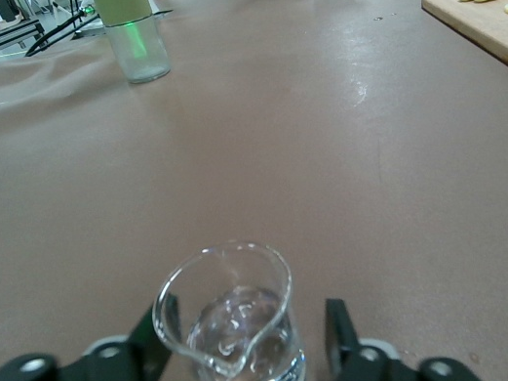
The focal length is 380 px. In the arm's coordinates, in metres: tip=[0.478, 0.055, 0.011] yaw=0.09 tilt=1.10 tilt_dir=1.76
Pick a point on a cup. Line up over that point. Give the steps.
Cup: at (221, 313)
Where the gripper would land: (252, 315)
Error right in the image ~ -0.010 m
Error up in the image ~ -0.006 m
Image right, in the arm's axes = (cos(yaw), sin(yaw)) = (cos(0.09), sin(0.09)) = (0.996, 0.090)
Image up, in the arm's axes = (-sin(yaw), cos(yaw)) = (-0.090, 0.996)
Move = error right * image right + error up * image up = -0.010 * (0.996, 0.090) + (-0.006) * (-0.090, 0.996) = (-0.009, -0.007) m
Goal = tip + move = (0.478, 0.055) + (-0.009, -0.007) = (0.469, 0.048) m
Distance to move = sqrt((-0.009)**2 + (-0.007)**2) = 0.011 m
Lined up to begin with (within 0.02 m)? 0.011 < 0.02, so yes
